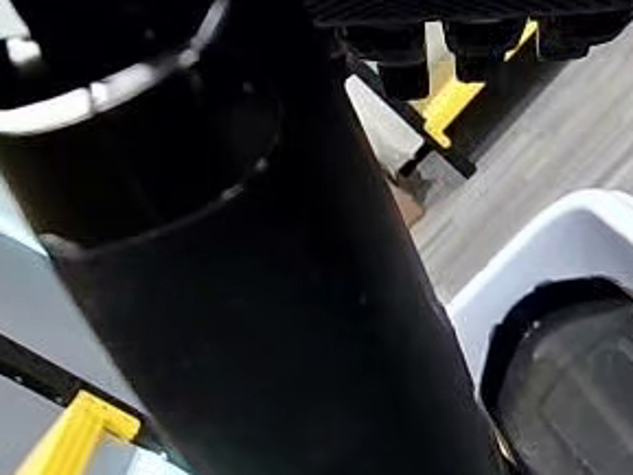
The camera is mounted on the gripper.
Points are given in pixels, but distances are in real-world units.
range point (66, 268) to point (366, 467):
3.9cm
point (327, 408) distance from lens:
7.2cm
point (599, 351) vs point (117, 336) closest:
point (117, 336)
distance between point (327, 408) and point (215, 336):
1.5cm
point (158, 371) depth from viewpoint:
6.9cm
